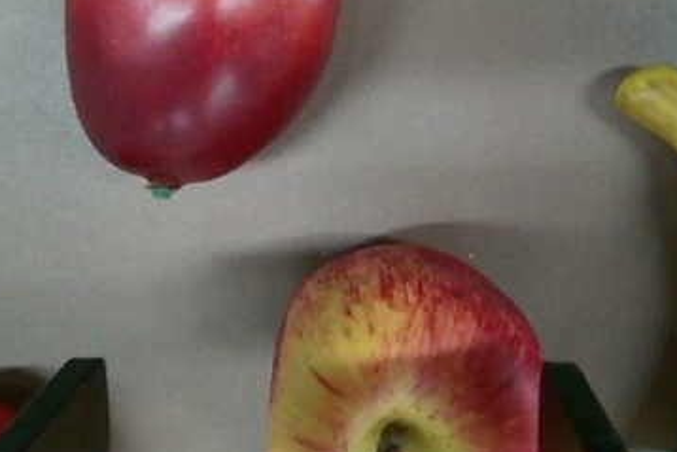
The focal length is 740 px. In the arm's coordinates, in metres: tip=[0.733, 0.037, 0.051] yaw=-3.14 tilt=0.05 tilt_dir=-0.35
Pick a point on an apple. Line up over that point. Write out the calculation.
Apple: at (407, 401)
Going straight down, the gripper lands at: (323, 400)
Error right in the picture ≈ 0.019 m
Error up in the picture ≈ 0.003 m
Picture right, in the arm's axes = (cos(yaw), sin(yaw)) = (cos(-3.14), sin(-3.14)) = (-1.000, -0.002)
Picture up, in the arm's axes = (-sin(yaw), cos(yaw)) = (0.002, -1.000)
Move = error right * picture right + error up * picture up = 0.019 * (-1.000, -0.002) + 0.003 * (0.002, -1.000) = (-0.019, -0.003) m
Goal = tip + move = (0.733, 0.037) + (-0.019, -0.003) = (0.714, 0.034) m
Length of the move = sqrt((-0.019)^2 + (-0.003)^2) = 0.019 m
Lined up already (within 0.02 m)? 0.019 < 0.02, so yes
